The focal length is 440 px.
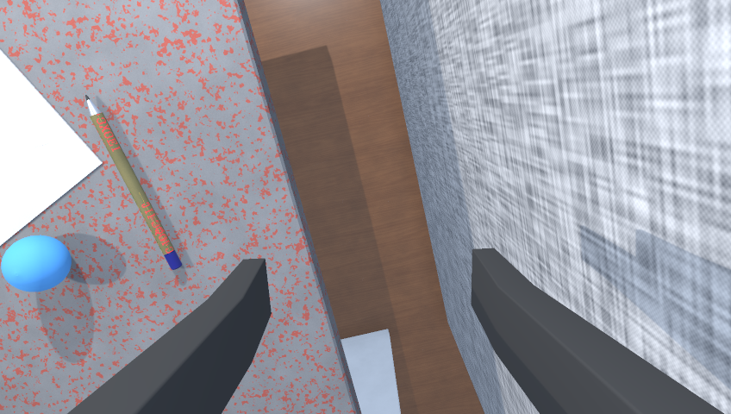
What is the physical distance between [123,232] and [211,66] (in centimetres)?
15.1

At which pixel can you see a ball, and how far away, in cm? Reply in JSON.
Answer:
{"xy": [36, 263], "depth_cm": 31.7}

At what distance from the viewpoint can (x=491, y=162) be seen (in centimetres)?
35.6

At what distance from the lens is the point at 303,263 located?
0.362 metres

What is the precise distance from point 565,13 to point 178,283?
0.333 metres

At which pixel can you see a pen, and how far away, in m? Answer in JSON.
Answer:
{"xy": [133, 185], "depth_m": 0.334}

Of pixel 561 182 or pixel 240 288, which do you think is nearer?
pixel 240 288

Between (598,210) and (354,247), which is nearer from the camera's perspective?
(598,210)

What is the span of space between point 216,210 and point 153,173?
0.055 metres

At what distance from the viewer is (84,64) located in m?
0.319

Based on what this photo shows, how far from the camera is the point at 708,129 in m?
0.124

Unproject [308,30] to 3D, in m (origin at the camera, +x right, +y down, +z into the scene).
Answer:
(-0.121, -0.373, 0.927)

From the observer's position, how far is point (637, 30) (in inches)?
5.67

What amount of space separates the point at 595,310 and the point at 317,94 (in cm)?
82.4

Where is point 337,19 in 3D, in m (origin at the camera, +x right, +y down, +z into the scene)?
(-0.059, -0.395, 0.923)

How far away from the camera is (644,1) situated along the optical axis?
0.451 feet

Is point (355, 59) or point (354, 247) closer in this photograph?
point (355, 59)

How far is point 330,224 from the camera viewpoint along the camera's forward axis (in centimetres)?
103.7

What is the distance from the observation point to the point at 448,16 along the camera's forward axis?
383 millimetres
